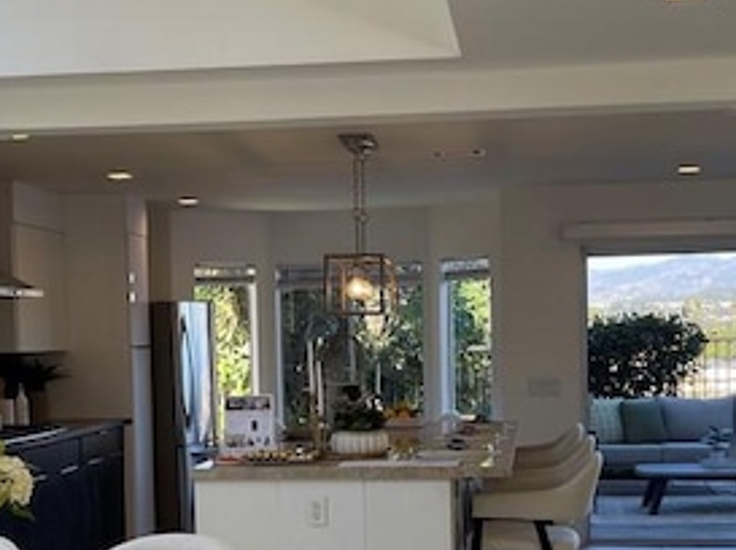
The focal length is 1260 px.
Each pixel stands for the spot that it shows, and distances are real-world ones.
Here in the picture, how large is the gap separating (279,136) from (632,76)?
226 centimetres

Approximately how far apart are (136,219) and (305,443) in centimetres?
331

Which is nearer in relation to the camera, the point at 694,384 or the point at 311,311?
the point at 694,384

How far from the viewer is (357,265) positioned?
6838 mm

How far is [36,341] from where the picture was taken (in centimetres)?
807

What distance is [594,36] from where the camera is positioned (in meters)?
4.15

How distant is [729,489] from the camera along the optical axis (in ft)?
29.6

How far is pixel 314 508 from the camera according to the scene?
5289 mm

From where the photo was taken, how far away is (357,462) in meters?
5.38

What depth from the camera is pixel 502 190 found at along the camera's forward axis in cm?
891

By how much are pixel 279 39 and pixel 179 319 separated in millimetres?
5018

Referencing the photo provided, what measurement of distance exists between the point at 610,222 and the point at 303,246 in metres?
2.86

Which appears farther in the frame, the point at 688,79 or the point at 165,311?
the point at 165,311

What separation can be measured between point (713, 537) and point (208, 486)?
4.52 meters

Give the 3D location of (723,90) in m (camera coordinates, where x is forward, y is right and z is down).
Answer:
(4.53, 1.24, -0.64)

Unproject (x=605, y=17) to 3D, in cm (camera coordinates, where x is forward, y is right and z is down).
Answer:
(392, 71, -77)

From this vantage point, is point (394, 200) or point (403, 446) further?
point (394, 200)

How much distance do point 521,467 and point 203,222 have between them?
4.20m

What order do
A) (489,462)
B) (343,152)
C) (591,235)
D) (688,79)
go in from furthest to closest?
1. (591,235)
2. (343,152)
3. (489,462)
4. (688,79)

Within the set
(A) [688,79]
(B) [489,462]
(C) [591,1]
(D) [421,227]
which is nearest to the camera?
(C) [591,1]

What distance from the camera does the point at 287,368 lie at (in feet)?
35.0

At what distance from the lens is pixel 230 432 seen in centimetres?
584

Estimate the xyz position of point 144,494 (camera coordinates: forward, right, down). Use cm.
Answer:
(893, -161, 158)
